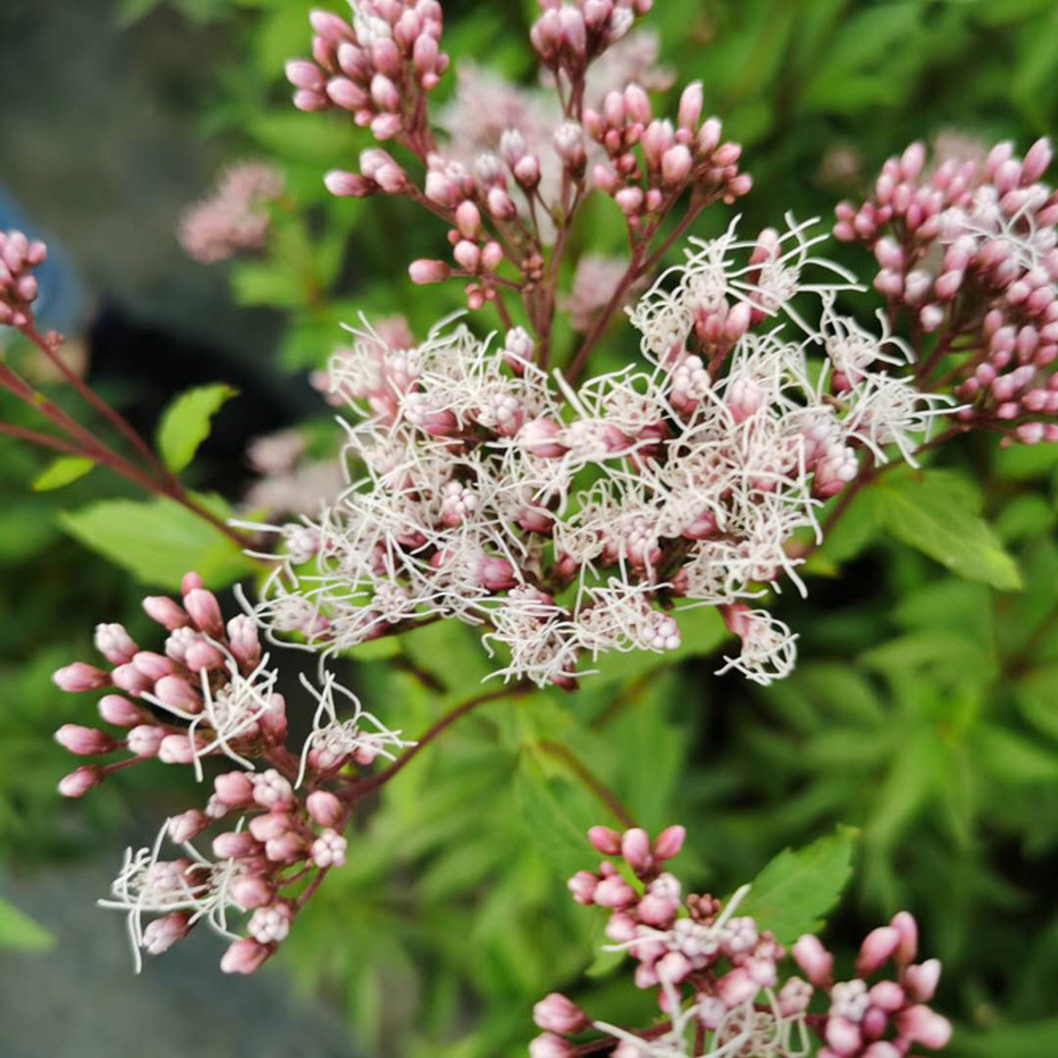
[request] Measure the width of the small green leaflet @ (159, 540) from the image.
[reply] 1.2 cm
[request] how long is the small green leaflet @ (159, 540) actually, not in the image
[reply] 2.7 cm
